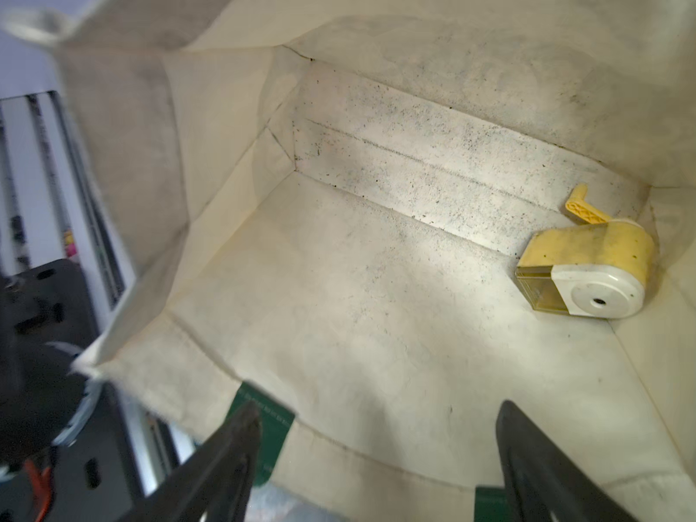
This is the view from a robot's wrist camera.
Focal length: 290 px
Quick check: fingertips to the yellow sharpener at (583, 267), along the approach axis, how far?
0.124 meters.
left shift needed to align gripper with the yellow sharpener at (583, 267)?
Nope.
